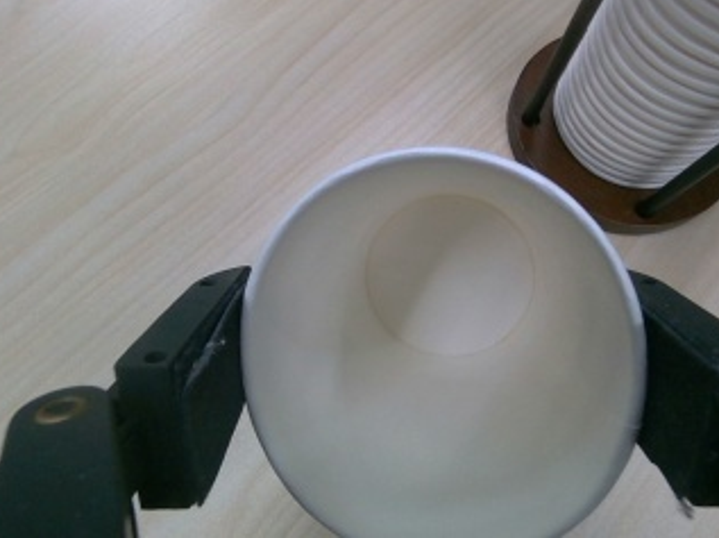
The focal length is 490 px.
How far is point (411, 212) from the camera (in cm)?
10.6
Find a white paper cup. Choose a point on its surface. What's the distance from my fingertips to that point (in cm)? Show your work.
Where the fingertips would meet: pixel (416, 298), depth ≈ 11.4 cm
White paper cup: pixel (445, 337), depth ≈ 11.4 cm
Ahead = object depth − fingertip depth = 11.4 − 11.4 = 0.0 cm
Right of the fingertips ≈ 0.7 cm
Down from the fingertips ≈ 0.9 cm
Straight-line distance = √(ahead² + right² + down²) = √(0.0² + 0.7² + 0.9²) = 1.1 cm
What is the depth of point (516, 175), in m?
0.076
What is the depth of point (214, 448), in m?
0.074
